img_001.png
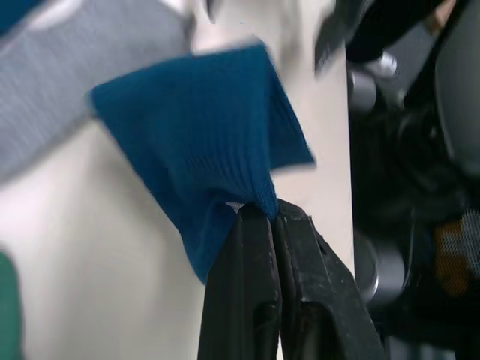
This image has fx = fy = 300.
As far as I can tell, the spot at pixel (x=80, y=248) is 6.7 inches from the camera.
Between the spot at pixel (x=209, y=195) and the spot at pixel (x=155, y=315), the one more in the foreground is the spot at pixel (x=209, y=195).
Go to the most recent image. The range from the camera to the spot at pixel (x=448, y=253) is 13.2 inches.
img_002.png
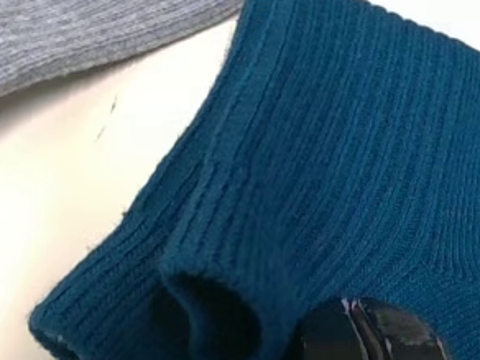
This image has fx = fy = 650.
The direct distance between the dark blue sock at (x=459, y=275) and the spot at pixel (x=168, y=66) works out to 2.9 inches.
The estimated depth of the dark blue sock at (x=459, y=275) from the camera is 4.0 inches.
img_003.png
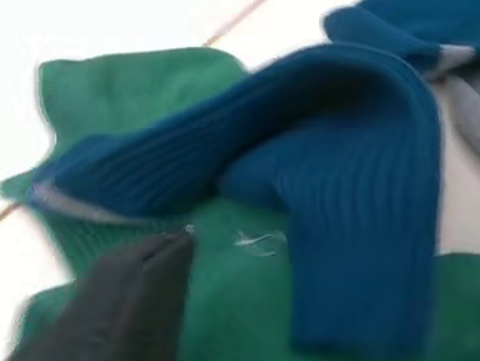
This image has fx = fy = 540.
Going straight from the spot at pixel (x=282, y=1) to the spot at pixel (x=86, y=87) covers 3.8 inches.
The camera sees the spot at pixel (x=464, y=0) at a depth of 7.9 inches.
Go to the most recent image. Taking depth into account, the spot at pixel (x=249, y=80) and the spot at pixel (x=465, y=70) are 3.3 inches apart.
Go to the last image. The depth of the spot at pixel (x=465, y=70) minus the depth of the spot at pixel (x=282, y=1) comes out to -3.1 inches.
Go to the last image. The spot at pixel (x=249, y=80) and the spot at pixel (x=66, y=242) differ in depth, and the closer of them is the spot at pixel (x=249, y=80).
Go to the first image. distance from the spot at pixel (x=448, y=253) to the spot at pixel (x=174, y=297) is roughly 12.7 inches
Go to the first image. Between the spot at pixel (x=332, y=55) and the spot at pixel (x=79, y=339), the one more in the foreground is the spot at pixel (x=79, y=339).
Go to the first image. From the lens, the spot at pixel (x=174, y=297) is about 6.8 inches away.
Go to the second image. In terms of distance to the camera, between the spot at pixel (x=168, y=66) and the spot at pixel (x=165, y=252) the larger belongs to the spot at pixel (x=168, y=66).
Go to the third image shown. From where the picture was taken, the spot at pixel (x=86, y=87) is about 9.0 inches away.
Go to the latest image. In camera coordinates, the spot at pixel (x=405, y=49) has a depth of 6.8 inches.
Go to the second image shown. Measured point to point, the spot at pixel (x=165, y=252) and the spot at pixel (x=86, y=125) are 2.4 inches apart.
